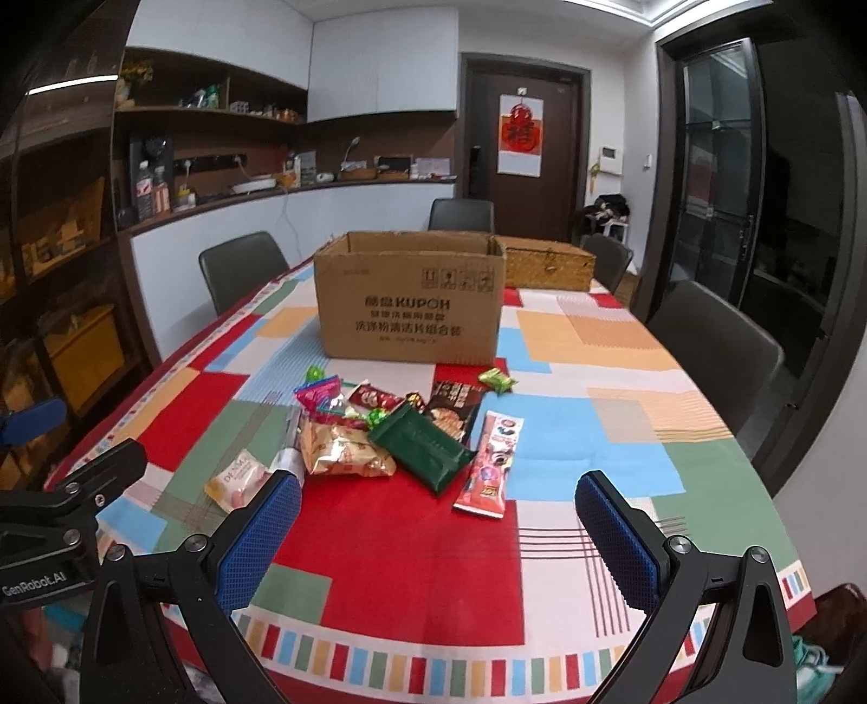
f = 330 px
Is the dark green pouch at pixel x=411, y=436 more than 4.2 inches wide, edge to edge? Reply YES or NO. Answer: NO
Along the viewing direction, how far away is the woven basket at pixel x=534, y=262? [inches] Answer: about 27.1 inches
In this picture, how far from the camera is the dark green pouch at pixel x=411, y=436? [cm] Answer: about 29.0 centimetres
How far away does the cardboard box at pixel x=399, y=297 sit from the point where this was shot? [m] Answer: about 0.380 metres
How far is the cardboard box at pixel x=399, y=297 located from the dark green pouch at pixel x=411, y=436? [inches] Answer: about 6.7 inches
